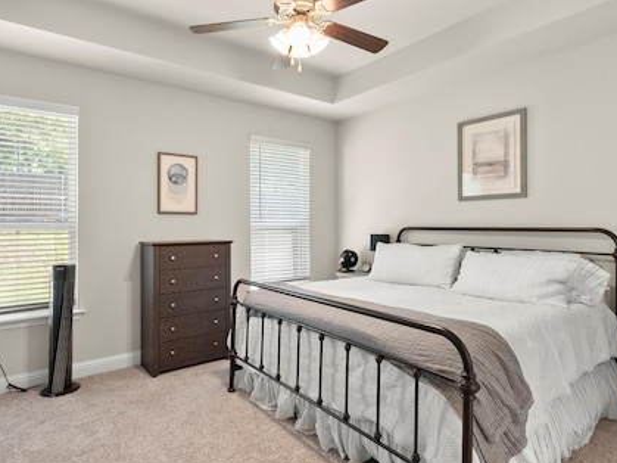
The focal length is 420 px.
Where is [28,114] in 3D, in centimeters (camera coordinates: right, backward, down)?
(-214, -324, -89)

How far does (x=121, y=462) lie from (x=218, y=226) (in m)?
2.44

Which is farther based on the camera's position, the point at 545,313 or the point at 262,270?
the point at 262,270

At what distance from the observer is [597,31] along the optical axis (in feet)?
9.74

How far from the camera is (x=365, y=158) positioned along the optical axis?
192 inches

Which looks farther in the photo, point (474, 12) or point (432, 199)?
point (432, 199)

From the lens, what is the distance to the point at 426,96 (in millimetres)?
4225

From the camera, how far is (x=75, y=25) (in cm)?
294

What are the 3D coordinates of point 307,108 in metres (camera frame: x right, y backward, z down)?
(-0.02, -4.65, -1.33)

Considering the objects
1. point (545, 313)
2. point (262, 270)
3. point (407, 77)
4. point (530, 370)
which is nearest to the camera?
point (530, 370)

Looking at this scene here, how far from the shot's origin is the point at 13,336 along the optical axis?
10.4 ft

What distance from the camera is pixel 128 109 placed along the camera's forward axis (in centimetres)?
370

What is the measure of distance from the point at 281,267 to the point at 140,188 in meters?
1.78

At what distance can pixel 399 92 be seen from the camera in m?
4.15

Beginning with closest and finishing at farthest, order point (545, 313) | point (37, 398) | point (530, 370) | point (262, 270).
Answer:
1. point (530, 370)
2. point (545, 313)
3. point (37, 398)
4. point (262, 270)

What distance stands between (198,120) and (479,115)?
2593mm

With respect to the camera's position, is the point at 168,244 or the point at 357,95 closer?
the point at 168,244

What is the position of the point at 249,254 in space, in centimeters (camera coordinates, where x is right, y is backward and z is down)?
(-63, -449, 25)

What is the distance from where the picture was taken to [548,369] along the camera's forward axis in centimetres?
213

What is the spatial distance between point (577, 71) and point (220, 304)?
3.43 m

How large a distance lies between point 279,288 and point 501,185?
2.13 m

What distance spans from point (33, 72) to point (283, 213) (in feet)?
8.53

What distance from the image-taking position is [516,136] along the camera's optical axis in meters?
3.54
